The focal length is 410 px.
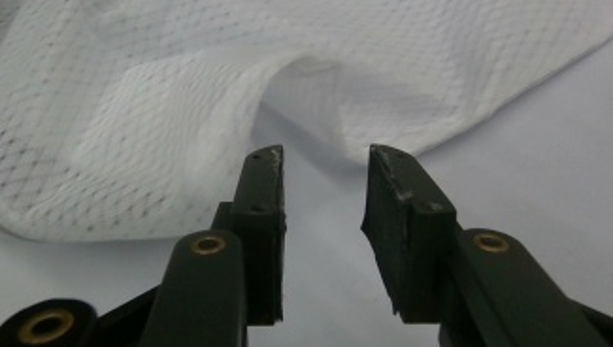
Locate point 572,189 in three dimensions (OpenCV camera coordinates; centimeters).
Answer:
(10.2, 0.6, 15.8)

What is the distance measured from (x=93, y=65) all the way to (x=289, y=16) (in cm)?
10.1

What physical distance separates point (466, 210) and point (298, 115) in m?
0.08

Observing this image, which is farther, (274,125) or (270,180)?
(274,125)

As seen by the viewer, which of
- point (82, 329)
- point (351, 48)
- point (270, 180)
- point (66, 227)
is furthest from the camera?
point (351, 48)

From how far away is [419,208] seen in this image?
0.249ft

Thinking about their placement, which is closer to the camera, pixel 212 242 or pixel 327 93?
pixel 212 242

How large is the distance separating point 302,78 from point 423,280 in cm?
11.5

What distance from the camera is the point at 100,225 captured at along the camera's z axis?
158mm

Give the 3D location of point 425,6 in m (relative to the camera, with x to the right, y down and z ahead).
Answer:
(0.062, -0.087, 0.213)

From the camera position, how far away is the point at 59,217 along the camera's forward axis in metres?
0.16

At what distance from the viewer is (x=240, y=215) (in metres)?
0.08

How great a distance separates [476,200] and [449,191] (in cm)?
1.1

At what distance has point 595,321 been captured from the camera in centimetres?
6.3

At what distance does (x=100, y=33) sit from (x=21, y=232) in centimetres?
10.5

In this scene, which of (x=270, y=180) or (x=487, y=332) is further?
(x=270, y=180)

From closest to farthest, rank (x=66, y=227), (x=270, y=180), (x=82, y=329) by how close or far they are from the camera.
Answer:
(x=82, y=329), (x=270, y=180), (x=66, y=227)

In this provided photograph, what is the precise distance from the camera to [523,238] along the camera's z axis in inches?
6.05

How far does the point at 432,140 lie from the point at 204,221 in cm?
10.1

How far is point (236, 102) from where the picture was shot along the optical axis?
5.90 inches

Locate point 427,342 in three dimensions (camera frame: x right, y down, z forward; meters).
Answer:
(0.042, 0.059, 0.144)

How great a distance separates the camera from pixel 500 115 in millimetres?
178

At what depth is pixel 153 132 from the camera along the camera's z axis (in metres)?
0.18
